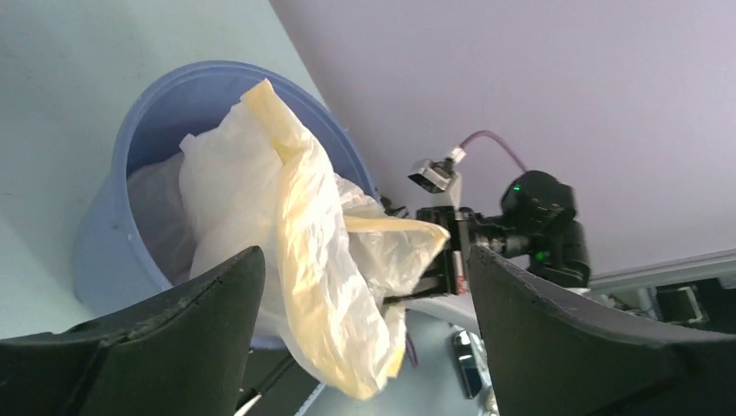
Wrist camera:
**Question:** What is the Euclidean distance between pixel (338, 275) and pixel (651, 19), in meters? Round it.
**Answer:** 0.68 m

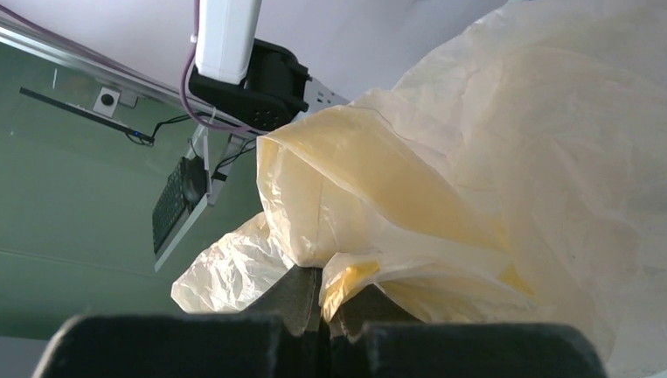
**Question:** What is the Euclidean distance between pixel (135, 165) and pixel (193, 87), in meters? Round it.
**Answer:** 0.77 m

